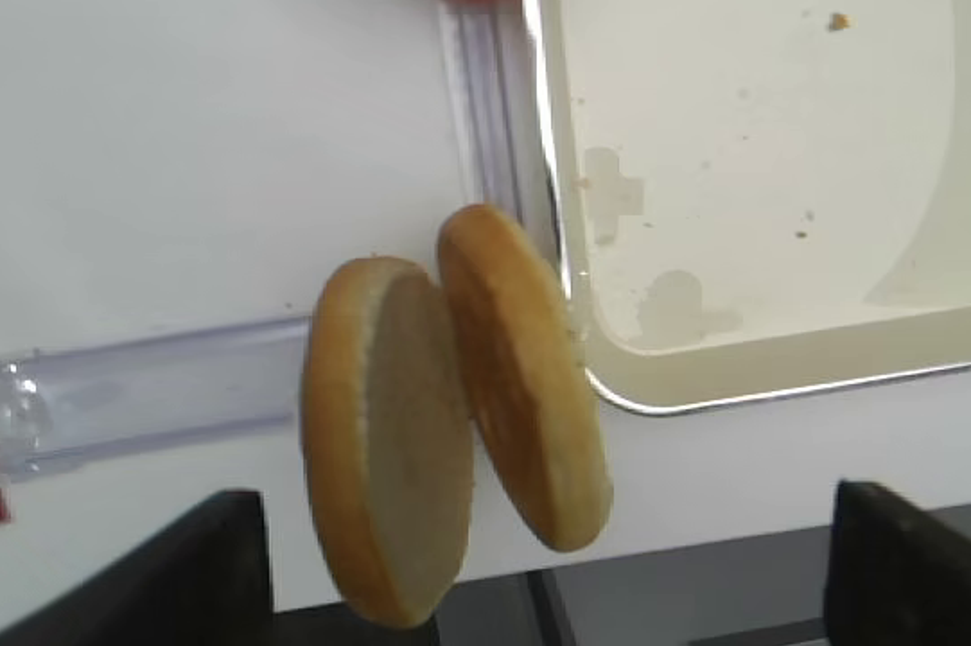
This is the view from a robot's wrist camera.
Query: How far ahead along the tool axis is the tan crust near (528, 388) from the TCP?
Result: About 6.6 centimeters.
